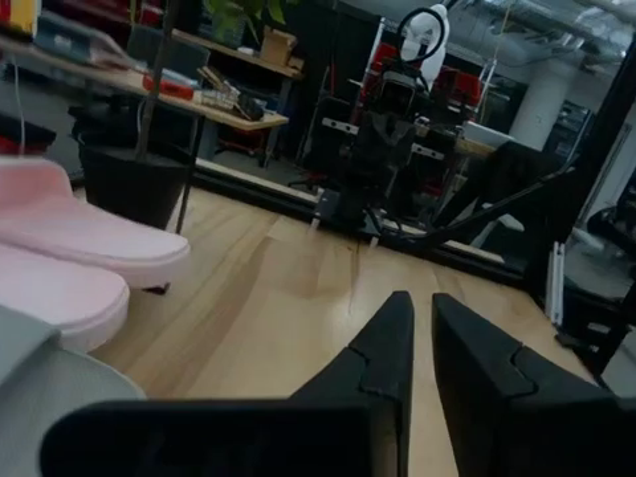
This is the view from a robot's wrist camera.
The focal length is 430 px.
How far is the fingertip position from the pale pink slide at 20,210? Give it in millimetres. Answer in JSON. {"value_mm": 376}
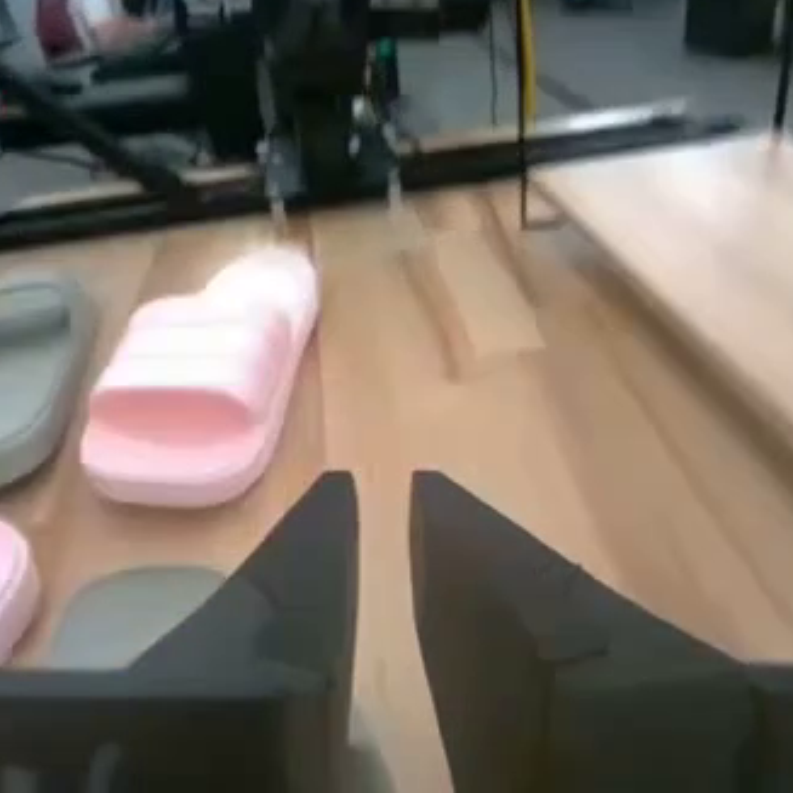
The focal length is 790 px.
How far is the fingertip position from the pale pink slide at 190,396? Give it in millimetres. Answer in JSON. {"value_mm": 287}
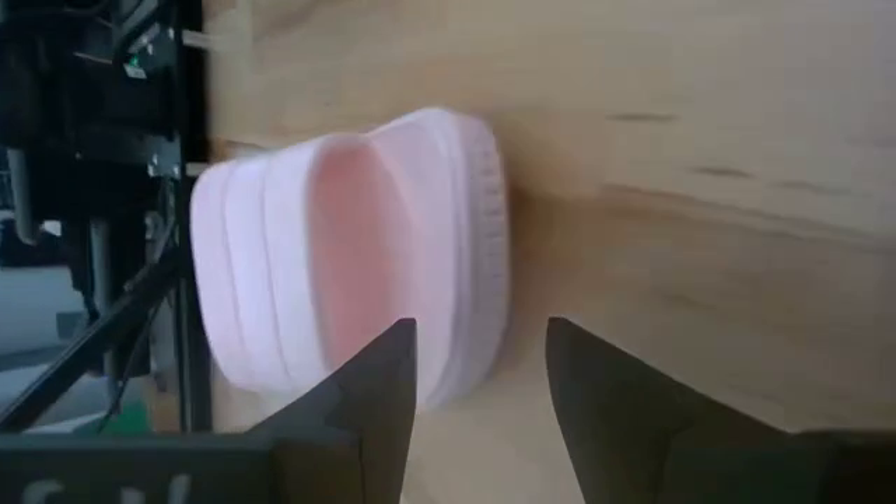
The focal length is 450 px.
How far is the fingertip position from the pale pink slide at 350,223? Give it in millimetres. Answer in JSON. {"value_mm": 58}
